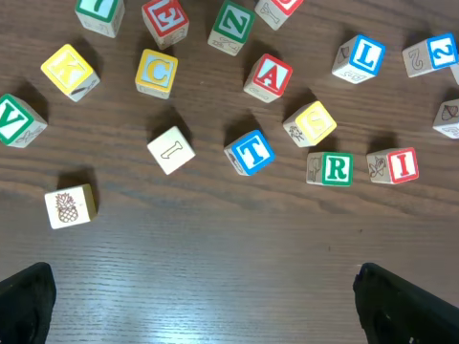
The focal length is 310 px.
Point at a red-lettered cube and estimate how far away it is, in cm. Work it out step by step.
Position in the image: (269, 77)
Edge pixels: (259, 98), (278, 59)
Size in pixels = sqrt((278 - 259)^2 + (98 - 59)^2) = 43 px
Actual size: about 3.6 cm
Depth = focal length * actual size / size in pixels = 310 * 3.6 / 43 = 26.0 cm
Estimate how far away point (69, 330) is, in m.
0.279
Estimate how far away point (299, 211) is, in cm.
30.8
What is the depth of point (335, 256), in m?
0.314
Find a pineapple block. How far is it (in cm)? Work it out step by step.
Position in the image: (71, 205)
Edge pixels: (67, 188), (75, 224)
Size in pixels = sqrt((75 - 67)^2 + (224 - 188)^2) = 37 px
Actual size: about 3.0 cm
Depth = focal length * actual size / size in pixels = 310 * 3.0 / 37 = 25.1 cm
